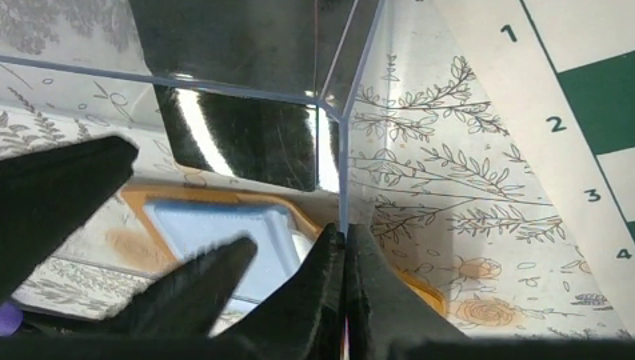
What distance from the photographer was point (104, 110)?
9.18 inches

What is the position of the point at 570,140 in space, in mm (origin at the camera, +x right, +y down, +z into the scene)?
(81, -13, 180)

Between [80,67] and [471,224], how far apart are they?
16.1cm

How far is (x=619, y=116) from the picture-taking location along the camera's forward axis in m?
0.168

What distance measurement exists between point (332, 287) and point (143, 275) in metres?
0.274

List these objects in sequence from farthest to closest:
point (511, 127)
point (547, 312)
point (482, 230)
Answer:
point (547, 312)
point (482, 230)
point (511, 127)

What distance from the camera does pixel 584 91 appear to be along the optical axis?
0.537 ft

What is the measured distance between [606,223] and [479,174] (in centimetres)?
5.0

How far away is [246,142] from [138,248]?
0.487 feet

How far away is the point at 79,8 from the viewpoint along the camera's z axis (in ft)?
0.637

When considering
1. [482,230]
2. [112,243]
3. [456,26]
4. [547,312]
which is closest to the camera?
[456,26]

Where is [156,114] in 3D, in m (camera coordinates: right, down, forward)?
(-0.061, -0.025, 0.224)

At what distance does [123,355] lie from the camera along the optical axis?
35 mm

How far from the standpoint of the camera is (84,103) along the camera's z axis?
23.3cm

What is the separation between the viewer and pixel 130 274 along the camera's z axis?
0.353 metres

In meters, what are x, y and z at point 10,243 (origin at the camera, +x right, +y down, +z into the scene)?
(-0.075, 0.015, 0.145)

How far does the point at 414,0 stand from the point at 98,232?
0.233m

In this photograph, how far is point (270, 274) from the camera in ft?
0.951

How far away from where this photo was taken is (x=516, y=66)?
164mm

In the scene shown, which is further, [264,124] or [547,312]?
[547,312]

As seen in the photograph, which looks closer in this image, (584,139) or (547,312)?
(584,139)

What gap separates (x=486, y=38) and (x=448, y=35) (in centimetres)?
1.1

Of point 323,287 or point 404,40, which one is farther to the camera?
point 404,40
